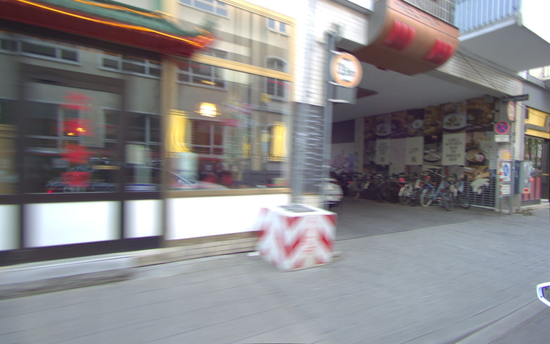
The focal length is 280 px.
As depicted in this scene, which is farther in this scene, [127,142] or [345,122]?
[345,122]

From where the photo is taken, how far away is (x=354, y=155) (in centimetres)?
1519

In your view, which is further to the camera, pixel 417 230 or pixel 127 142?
pixel 417 230

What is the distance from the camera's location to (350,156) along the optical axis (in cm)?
1587

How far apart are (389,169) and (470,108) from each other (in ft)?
13.8

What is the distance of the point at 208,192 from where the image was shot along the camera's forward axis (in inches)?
165

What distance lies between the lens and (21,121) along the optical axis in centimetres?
309

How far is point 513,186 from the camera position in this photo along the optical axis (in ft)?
30.6

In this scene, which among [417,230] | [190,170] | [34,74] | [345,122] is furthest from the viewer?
[345,122]

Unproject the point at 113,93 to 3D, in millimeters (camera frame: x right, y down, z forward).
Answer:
(-2038, -969, 3517)

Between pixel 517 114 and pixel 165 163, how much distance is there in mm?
11532

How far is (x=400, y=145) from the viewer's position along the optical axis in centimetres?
1320

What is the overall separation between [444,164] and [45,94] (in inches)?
495

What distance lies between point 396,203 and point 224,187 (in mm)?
8350

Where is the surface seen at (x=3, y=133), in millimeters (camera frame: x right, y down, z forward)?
(-3187, -456, 3278)

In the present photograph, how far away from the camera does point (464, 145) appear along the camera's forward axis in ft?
35.4

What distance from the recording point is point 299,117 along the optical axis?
4.19 meters

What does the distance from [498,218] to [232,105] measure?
8527 millimetres

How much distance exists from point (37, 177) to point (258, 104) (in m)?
4.05

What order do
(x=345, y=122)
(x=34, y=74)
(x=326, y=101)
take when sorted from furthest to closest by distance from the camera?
(x=345, y=122) → (x=326, y=101) → (x=34, y=74)

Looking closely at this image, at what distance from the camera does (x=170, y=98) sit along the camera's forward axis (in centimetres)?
405

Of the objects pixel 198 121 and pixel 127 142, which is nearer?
pixel 127 142

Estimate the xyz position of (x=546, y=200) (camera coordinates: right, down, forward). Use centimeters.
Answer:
(1093, 104, 1145)
